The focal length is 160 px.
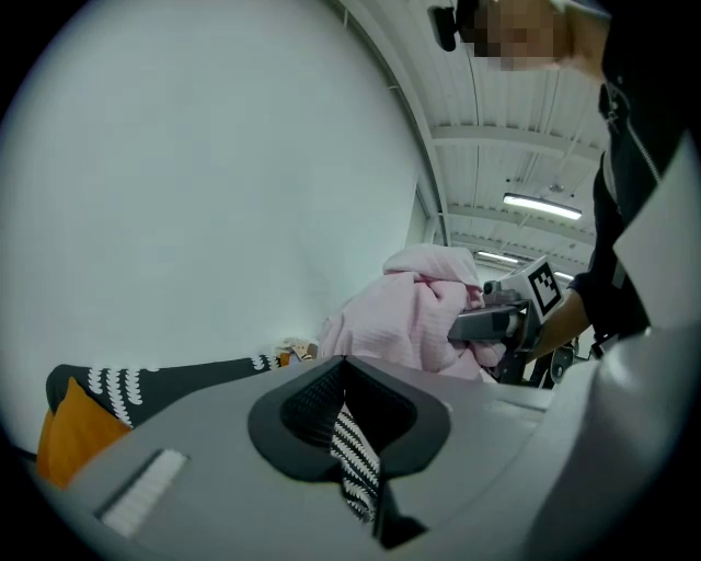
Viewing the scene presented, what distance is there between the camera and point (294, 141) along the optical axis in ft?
1.75

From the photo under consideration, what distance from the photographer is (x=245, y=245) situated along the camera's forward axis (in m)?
0.51

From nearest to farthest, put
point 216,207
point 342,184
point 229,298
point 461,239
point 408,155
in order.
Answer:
1. point 216,207
2. point 229,298
3. point 342,184
4. point 408,155
5. point 461,239

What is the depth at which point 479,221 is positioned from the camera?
281.3 cm

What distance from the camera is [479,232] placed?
3.25 metres

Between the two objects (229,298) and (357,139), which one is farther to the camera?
(357,139)

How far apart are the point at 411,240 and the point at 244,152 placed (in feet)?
7.58

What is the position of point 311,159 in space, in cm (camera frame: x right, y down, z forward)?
(-16.9, -53.6, 62.3)

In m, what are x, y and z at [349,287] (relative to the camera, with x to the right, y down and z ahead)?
(-0.001, 0.043, 1.040)

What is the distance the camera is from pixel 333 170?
0.73 m

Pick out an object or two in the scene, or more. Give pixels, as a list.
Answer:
- cloth [404, 313]

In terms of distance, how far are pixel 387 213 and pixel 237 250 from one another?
1.09m

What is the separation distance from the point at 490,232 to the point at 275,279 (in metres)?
4.38

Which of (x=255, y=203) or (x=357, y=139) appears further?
(x=357, y=139)

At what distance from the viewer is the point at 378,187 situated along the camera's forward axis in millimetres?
1067

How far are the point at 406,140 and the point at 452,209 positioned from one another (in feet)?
6.34

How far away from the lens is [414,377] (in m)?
0.07

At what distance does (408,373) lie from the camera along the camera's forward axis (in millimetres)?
81
